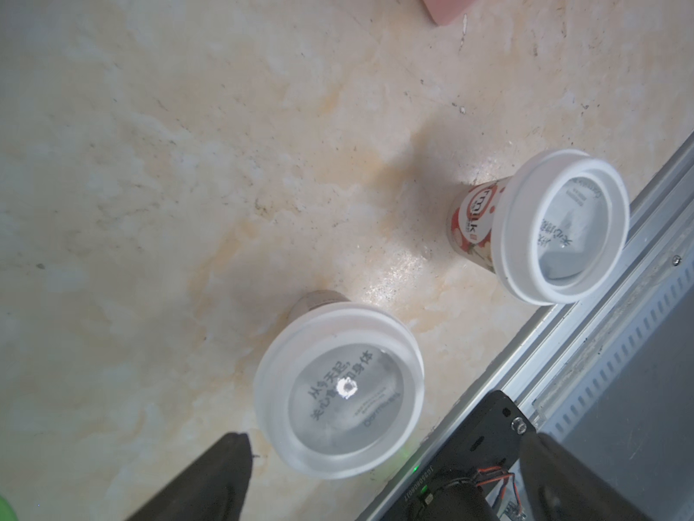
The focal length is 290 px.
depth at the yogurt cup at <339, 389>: 0.119m.
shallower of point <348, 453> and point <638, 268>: Point <348, 453>.
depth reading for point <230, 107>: 0.152m.
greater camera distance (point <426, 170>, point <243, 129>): Point <426, 170>.
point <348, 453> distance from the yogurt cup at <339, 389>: 0.027m.
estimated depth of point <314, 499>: 0.207m.
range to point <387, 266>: 0.187m.
